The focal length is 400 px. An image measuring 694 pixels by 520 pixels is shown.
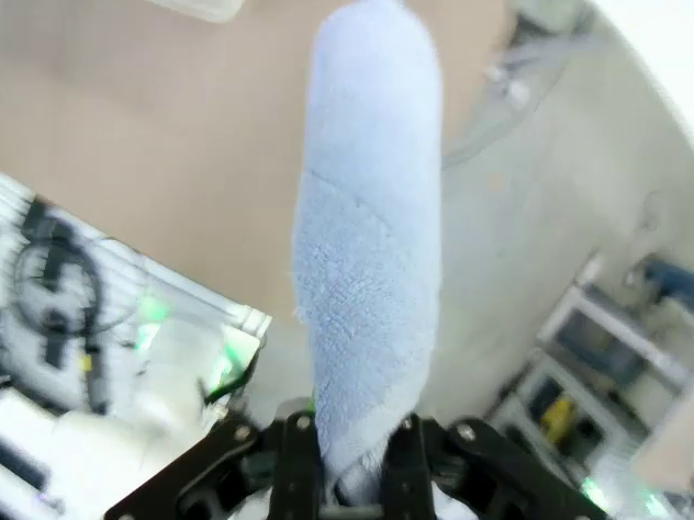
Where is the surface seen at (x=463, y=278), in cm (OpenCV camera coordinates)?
(49.0, 7.5, 162.3)

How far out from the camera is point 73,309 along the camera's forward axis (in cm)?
65.9

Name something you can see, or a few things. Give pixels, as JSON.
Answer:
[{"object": "periwinkle blue cone-shaped towel", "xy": [368, 250]}]

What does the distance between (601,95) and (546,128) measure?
1.243ft

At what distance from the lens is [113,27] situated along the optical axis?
0.408m

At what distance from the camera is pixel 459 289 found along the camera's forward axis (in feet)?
5.361

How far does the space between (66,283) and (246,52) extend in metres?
0.553

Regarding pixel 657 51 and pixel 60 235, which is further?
pixel 60 235

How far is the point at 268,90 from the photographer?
18.64 inches

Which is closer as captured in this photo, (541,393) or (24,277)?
(24,277)

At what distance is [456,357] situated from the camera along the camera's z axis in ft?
5.712

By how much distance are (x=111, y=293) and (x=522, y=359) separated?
1.800m

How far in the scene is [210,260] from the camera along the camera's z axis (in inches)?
21.05

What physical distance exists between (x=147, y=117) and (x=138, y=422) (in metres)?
0.414

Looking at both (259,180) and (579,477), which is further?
(579,477)

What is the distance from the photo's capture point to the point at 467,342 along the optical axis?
5.661ft

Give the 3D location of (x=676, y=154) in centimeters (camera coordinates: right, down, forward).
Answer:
(181.6, -60.0, 160.5)

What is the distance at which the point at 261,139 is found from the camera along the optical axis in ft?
1.617
